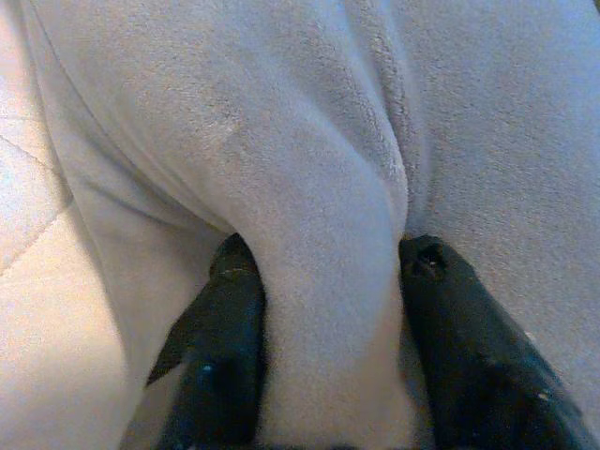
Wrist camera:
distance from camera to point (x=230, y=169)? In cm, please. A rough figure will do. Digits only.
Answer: 7
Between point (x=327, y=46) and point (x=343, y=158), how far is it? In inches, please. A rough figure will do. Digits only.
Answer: 1
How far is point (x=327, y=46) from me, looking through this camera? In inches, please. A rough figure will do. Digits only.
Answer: 3
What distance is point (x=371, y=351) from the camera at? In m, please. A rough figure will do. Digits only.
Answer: 0.07
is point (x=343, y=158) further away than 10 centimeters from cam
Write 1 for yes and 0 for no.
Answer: 0
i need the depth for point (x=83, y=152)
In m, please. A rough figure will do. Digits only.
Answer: 0.11
